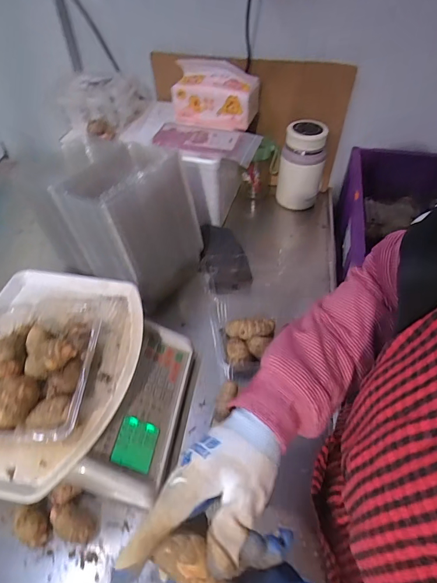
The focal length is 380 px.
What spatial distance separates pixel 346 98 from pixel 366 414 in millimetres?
954

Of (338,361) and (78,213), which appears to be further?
(78,213)

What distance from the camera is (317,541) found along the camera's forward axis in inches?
17.43

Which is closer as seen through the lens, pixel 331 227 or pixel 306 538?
pixel 306 538

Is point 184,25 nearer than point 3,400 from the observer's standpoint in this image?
No

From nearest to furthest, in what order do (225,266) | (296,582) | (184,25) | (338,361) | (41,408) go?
(296,582)
(338,361)
(41,408)
(225,266)
(184,25)

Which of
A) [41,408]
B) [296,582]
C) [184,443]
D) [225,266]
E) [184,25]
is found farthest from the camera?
[184,25]

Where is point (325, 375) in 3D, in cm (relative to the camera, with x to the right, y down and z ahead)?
(9.8, 7.7, 34.6)

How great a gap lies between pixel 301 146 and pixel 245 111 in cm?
13.8

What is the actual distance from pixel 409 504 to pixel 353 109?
86.6cm

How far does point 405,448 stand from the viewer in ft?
0.72

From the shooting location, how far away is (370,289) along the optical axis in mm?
378

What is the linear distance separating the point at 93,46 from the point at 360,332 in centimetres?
97.5

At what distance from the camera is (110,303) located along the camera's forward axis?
55.3 centimetres

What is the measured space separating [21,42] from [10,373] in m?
1.05

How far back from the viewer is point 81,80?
2.666 ft

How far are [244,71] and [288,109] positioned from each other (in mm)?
262

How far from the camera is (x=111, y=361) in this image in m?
0.48

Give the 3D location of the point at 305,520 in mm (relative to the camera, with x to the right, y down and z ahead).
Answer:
(105, 279, 458)

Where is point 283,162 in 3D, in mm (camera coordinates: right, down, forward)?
(143, -282, 828)

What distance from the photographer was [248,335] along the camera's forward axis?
0.62 meters

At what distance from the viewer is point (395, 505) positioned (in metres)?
0.22

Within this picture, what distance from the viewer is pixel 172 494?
287 mm
